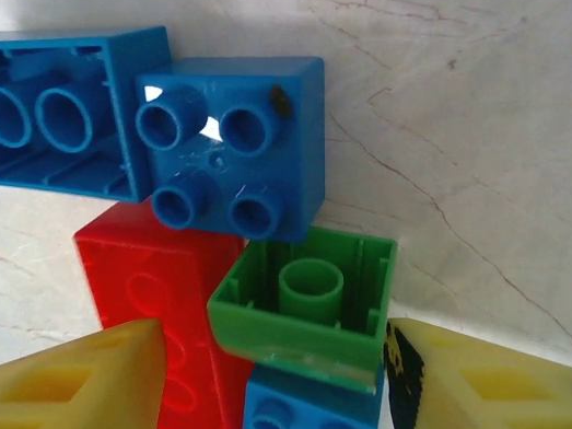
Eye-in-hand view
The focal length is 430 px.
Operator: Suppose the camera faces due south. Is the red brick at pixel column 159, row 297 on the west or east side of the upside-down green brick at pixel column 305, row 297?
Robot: East
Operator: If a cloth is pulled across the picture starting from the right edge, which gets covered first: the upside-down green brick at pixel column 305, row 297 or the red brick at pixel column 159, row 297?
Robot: The upside-down green brick
